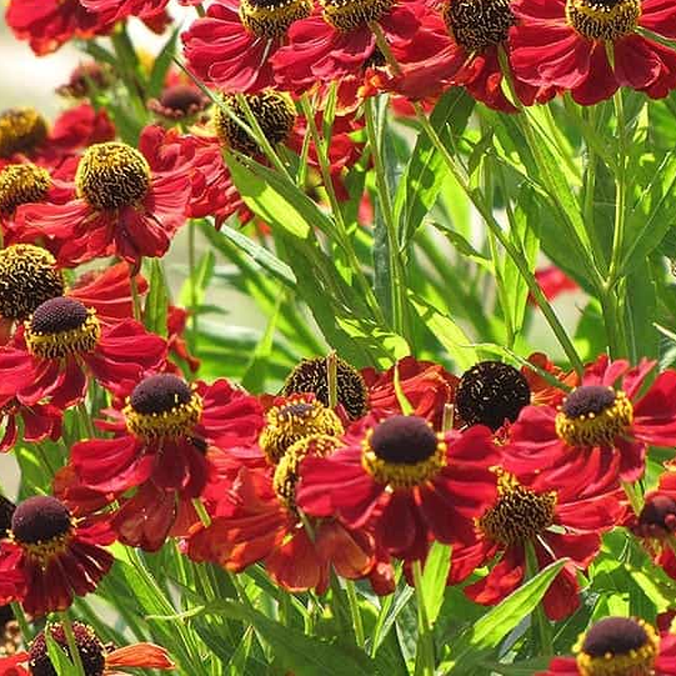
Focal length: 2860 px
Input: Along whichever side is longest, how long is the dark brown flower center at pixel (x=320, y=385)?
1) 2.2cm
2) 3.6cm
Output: 1
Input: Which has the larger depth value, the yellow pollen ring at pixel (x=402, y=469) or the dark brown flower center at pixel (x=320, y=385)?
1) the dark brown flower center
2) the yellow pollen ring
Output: 1
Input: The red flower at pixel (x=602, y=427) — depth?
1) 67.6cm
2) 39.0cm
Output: 1
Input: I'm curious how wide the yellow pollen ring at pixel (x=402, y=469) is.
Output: 1.9cm.
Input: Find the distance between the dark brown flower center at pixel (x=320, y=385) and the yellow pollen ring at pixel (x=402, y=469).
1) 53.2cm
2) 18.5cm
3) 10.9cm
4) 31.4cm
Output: 3
